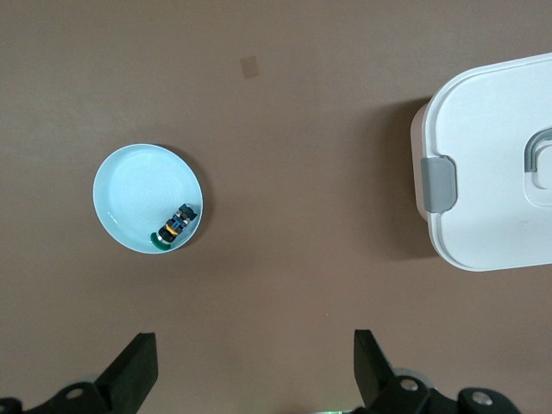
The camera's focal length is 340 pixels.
the box at <495, 163> L/R of the fingertips	Right
Wrist image vertical direction from the gripper's centerline for the box at <495, 163>	Up
the switch at <175, 226> along-axis offset from the fingertips	37.5 cm
forward distance from fingertips along the approach axis to the box at <495, 163>	21.9 cm
the switch at <175, 226> lateral displacement relative to the gripper	15.6 cm left
tool-frame up/down offset to the switch at <175, 226>	0.4 cm up
